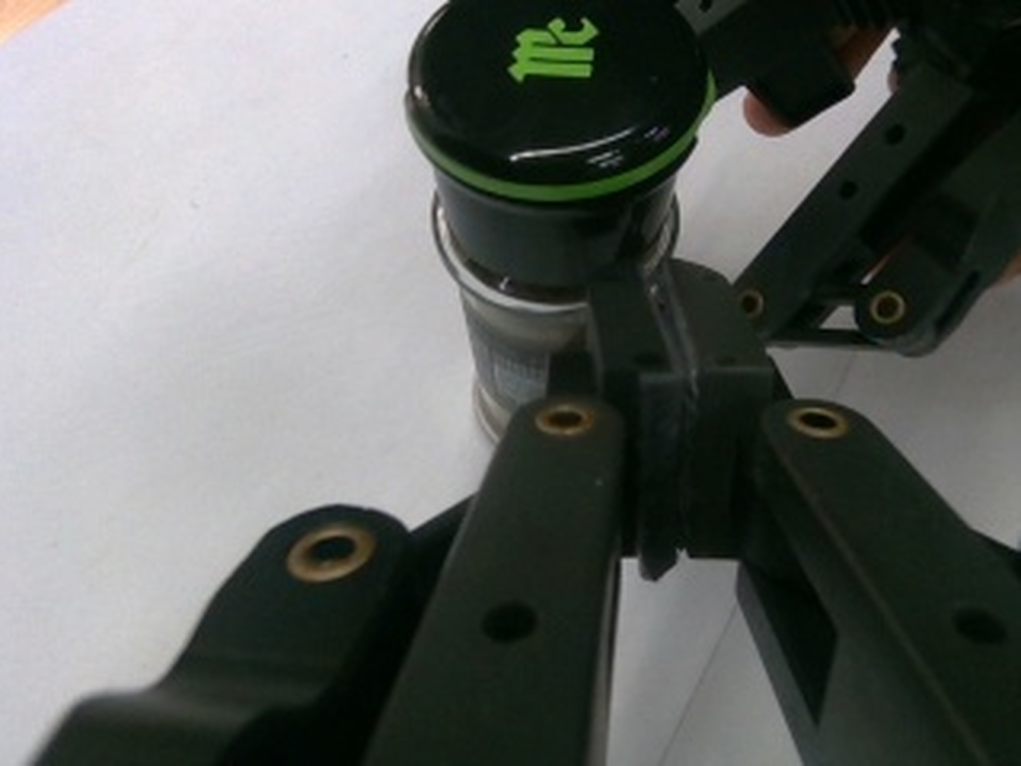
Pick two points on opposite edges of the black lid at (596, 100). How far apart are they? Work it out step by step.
Actual size ≈ 4.0 cm
Edge pixels: (406, 100), (709, 100)
Size in pixels = 709 - 406 = 303 px
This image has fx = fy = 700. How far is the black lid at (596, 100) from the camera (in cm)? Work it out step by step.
Depth = focal length · actual size / size in pixels = 700 · 4.0 / 303 = 9.2 cm
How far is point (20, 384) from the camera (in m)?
0.181
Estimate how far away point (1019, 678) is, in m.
0.049
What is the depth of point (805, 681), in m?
0.074
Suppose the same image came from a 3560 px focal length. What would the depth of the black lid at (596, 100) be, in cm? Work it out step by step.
Depth = focal length · actual size / size in pixels = 3560 · 4.0 / 303 = 47.0 cm
